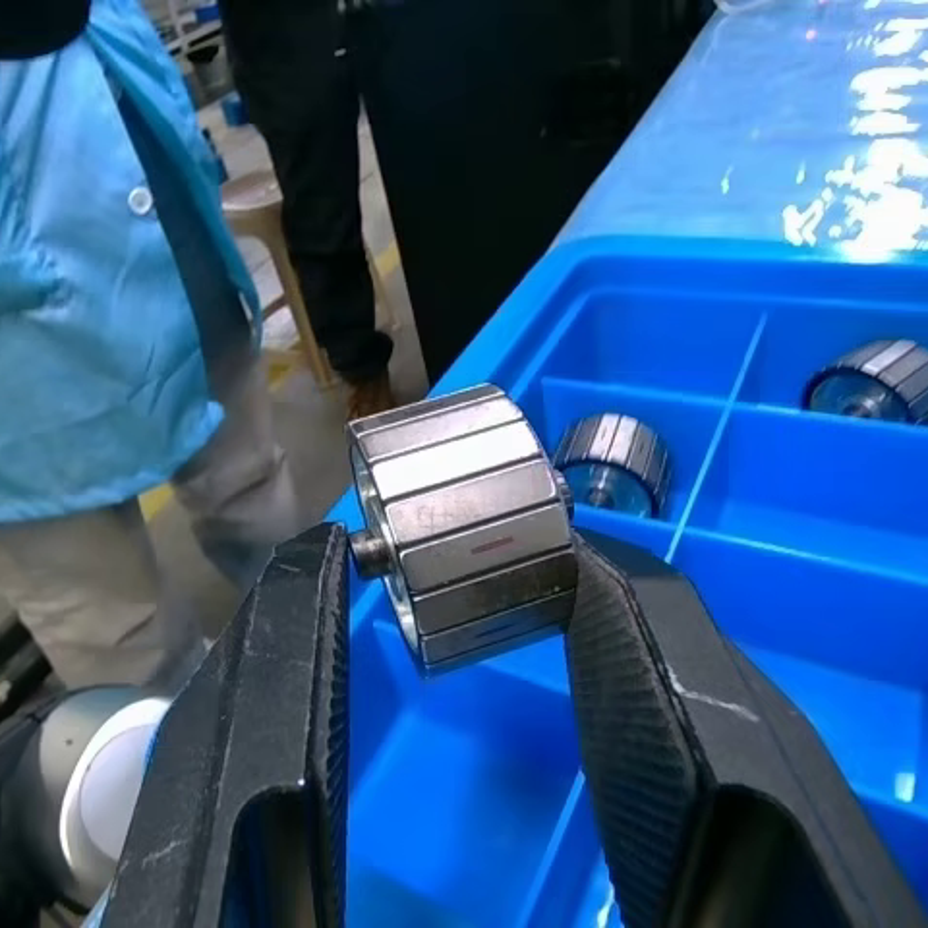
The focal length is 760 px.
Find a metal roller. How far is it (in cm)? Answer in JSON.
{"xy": [464, 501], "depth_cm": 9.1}
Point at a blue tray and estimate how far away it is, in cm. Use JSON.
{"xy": [826, 532], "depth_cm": 19.4}
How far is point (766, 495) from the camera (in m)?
0.201
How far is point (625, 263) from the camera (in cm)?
24.0
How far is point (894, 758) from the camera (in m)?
0.152
